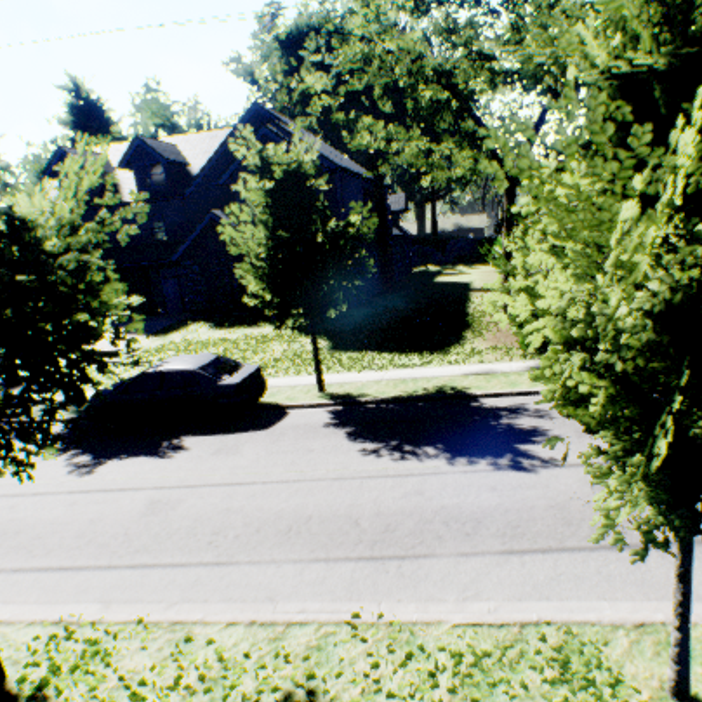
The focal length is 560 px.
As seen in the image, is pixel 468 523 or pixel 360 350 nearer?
pixel 468 523

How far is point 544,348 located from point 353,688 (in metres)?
15.7

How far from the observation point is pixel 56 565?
892 cm

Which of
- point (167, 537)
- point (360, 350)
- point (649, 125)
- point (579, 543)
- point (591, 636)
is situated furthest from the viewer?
point (360, 350)

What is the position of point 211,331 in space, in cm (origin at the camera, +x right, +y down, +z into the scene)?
(-680, -89, 2881)

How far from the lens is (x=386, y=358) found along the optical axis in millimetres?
20259

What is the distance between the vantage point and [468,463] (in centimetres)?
1040

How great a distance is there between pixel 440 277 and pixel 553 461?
34.9 m

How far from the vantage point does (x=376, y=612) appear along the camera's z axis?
6.57m

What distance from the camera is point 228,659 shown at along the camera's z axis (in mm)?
5983

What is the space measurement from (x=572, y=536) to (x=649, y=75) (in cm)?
600

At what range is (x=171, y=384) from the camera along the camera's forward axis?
15243 millimetres

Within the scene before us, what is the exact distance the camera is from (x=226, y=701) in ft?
17.9

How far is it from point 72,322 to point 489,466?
7111 millimetres

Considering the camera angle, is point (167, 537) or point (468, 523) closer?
point (468, 523)

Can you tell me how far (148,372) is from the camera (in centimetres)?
1549

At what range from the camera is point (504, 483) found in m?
9.33

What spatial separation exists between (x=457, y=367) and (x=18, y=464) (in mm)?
13383

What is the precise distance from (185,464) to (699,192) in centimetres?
1128

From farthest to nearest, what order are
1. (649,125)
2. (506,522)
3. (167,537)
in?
(167,537)
(506,522)
(649,125)

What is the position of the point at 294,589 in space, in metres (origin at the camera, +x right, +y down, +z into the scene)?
(-0.71, 3.17, 7.30)

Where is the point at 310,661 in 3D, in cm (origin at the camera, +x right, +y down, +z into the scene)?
(-40, 327, 577)
